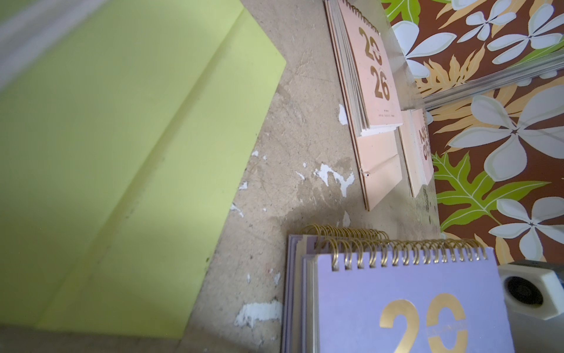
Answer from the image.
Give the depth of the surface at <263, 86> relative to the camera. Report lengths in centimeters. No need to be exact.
The camera is 10 centimeters from the surface at <263, 86>.
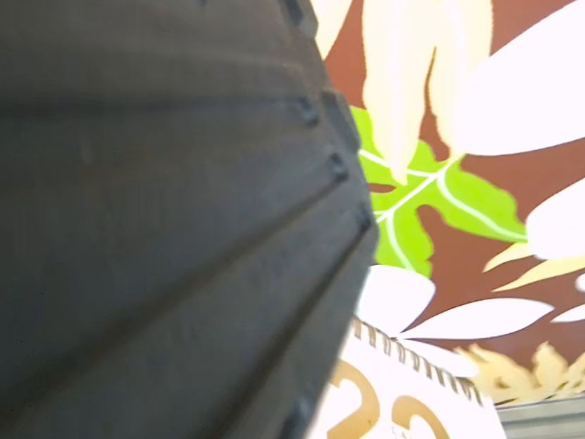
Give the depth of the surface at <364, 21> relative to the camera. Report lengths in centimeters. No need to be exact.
The camera is 23 centimeters from the surface at <364, 21>.
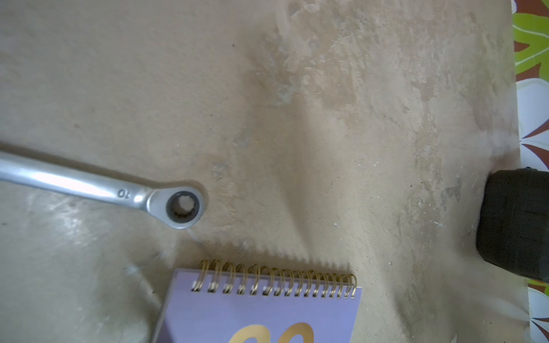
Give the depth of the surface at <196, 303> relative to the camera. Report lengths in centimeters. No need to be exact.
The camera is 8 centimeters from the surface at <196, 303>.
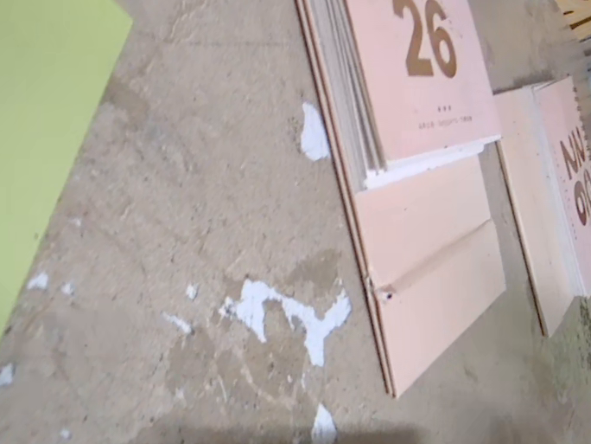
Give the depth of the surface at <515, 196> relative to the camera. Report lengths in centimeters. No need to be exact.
The camera is 36 centimeters from the surface at <515, 196>.
